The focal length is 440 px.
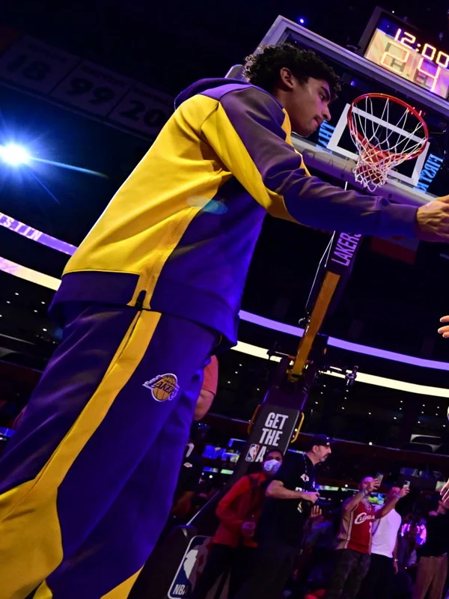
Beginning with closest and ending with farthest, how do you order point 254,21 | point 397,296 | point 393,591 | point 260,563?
1. point 260,563
2. point 393,591
3. point 254,21
4. point 397,296

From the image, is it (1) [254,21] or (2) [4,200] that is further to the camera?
(2) [4,200]

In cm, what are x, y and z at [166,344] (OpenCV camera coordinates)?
(-13, 10, 97)

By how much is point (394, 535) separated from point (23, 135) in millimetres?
10593

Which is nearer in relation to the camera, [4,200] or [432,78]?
[432,78]

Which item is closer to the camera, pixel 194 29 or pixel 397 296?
pixel 194 29

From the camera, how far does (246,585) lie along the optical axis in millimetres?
4176

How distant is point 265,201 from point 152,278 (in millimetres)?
336

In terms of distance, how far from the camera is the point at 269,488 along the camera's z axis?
4.47 metres

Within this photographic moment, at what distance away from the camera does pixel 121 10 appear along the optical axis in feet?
28.8

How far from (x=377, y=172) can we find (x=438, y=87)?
131cm

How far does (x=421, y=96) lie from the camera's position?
13.8ft

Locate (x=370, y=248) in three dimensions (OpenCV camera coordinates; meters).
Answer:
(3.15, -1.11, 9.41)

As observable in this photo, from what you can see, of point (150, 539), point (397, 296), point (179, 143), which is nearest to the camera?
point (150, 539)

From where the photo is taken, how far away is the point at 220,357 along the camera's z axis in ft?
54.1

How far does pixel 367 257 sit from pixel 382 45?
9.95m

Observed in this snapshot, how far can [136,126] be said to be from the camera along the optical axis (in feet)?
24.4

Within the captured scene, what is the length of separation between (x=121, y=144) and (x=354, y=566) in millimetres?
9448

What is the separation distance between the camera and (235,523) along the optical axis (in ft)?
14.1

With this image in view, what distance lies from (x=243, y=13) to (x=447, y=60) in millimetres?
5387

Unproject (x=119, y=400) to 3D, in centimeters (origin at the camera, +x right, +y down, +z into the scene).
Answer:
(-22, 21, 90)

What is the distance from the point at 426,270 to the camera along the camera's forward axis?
541 inches

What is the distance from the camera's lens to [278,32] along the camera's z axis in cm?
388
